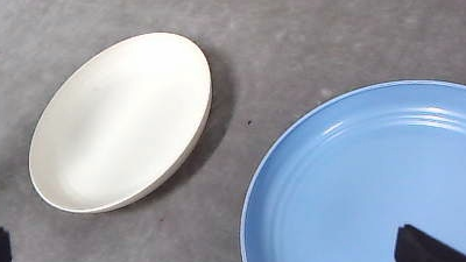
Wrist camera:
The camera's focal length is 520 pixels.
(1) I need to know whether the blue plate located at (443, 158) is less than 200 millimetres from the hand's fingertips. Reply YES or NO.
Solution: NO
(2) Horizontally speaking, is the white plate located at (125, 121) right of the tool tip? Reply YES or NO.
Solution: NO
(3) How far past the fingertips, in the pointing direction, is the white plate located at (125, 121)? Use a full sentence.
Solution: The forward offset of the white plate located at (125, 121) from the gripper's fingertips along the gripper's pointing direction is 15 inches.
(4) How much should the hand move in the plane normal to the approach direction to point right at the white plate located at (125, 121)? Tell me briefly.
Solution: Shift 3 inches to the left and 5 inches down.
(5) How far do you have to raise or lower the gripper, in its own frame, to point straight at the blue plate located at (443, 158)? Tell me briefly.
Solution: Move 3 inches down.
